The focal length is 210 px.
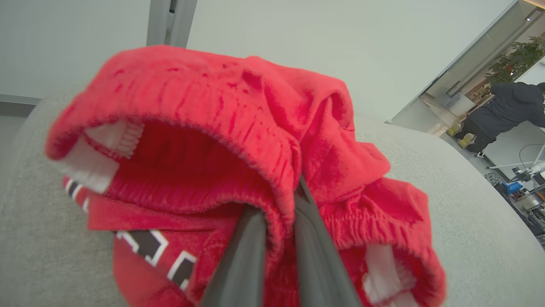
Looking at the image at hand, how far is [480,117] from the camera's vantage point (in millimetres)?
2560

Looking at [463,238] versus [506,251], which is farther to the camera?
[506,251]

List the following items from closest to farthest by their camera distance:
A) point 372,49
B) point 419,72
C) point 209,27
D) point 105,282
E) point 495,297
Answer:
point 105,282 → point 495,297 → point 209,27 → point 372,49 → point 419,72

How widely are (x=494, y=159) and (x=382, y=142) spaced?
3.600 m

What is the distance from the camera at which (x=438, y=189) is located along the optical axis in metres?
0.356

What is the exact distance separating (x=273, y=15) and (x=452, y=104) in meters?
4.132

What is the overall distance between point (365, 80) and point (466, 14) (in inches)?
15.13

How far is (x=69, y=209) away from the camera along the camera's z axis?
0.127 m

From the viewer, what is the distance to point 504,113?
2.338 m

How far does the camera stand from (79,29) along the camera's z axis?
37.7cm

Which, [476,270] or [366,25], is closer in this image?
[476,270]

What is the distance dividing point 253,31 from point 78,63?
0.380m

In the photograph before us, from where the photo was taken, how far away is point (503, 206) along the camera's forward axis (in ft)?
1.581

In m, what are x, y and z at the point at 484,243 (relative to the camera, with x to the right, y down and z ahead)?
(0.320, 0.136, 0.306)

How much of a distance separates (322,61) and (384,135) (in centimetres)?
33.1

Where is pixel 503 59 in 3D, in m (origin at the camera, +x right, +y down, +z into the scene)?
(3.364, -1.373, 2.892)

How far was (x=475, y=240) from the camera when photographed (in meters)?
0.301

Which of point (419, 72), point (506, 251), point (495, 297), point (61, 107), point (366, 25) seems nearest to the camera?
point (61, 107)

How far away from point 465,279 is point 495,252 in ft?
0.475

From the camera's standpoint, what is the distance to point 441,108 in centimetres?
338.9

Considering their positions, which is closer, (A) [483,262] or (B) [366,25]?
(A) [483,262]

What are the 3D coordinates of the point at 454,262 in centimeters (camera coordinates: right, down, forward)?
(21.3, 12.8, 24.0)

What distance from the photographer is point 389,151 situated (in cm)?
36.4
